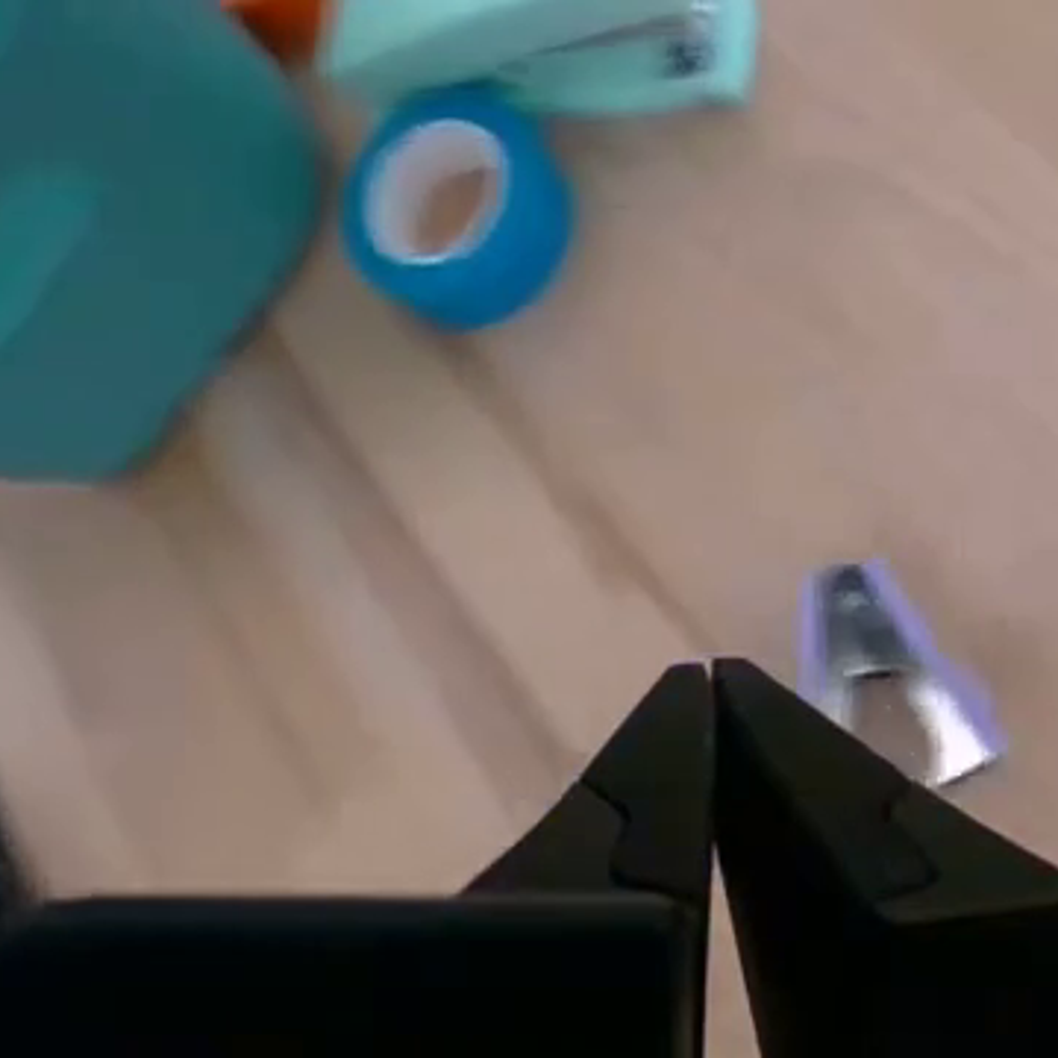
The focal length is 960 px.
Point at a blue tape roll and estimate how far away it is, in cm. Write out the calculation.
Location: (468, 274)
Opposite edges: (370, 145), (553, 273)
Size in pixels = √((553 − 370)² + (273 − 145)²) = 223 px
Actual size ≈ 6.5 cm
Distance = focal length × actual size / size in pixels = 960 × 6.5 / 223 = 28.0 cm
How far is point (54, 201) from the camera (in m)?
0.226
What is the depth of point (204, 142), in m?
0.253
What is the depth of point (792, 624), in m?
0.236
